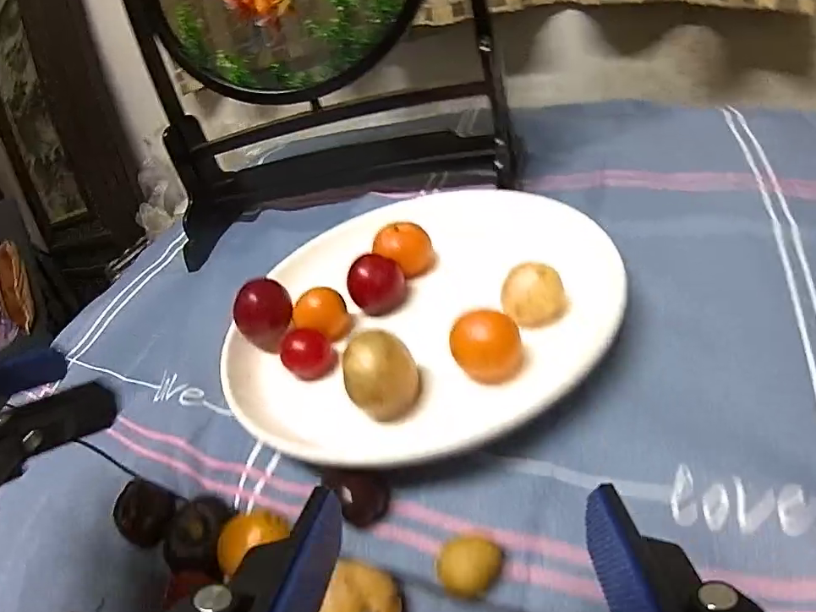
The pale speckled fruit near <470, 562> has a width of 2.6 cm.
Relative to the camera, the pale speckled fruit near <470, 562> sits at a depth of 20.0 cm.
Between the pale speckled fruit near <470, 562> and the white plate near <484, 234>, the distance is 25.2 cm.
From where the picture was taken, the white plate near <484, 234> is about 37.9 cm away.
